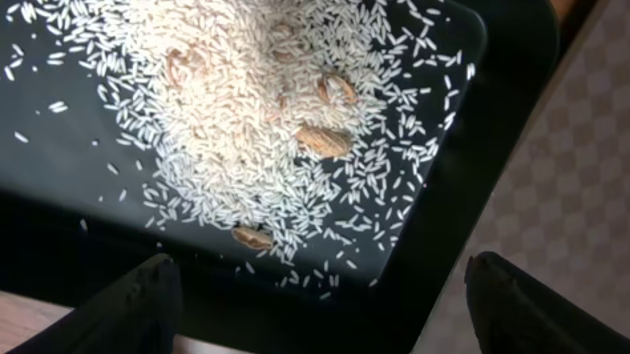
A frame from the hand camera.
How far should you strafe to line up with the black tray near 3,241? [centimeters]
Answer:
Left: 13.7 cm.
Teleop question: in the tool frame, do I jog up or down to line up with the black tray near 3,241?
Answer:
Down.
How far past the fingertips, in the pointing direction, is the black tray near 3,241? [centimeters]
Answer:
7.2 cm.
